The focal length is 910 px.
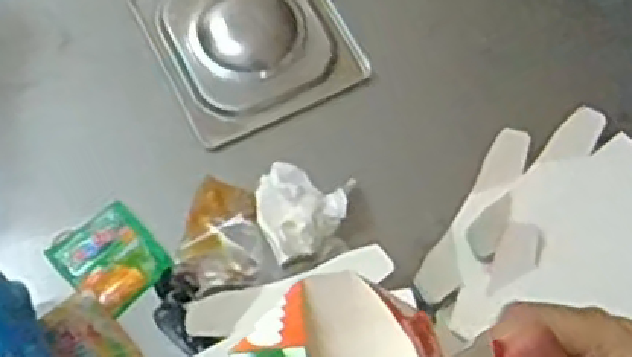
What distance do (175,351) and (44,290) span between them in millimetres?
127

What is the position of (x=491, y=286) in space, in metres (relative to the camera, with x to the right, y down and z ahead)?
(0.136, 0.083, 0.705)

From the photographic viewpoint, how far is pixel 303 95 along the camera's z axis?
787mm

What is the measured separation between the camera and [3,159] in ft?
2.57

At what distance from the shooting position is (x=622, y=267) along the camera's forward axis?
71.5 centimetres

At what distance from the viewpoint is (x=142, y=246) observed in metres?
0.73

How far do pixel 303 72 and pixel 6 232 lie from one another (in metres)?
0.28

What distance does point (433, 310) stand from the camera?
697 millimetres

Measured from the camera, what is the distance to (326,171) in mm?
773

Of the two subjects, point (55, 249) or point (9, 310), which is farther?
point (55, 249)

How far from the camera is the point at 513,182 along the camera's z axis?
0.72m

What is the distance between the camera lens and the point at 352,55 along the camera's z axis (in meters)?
0.81

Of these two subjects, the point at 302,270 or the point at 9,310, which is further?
the point at 302,270

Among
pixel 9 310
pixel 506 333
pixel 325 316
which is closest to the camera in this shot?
pixel 506 333

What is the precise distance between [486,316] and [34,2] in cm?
48.4

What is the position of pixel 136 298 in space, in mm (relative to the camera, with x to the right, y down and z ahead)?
(-141, 94, 716)

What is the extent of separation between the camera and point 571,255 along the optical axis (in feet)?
2.35

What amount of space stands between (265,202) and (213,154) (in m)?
0.07

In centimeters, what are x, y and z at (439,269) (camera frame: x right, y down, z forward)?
(9.6, 7.0, 70.6)

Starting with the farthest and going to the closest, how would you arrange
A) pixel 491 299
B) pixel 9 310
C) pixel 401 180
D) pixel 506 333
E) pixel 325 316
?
pixel 401 180
pixel 491 299
pixel 9 310
pixel 325 316
pixel 506 333

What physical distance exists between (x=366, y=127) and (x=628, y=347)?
45.5 centimetres

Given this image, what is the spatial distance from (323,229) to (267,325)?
0.29 metres

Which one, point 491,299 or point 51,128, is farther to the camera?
point 51,128
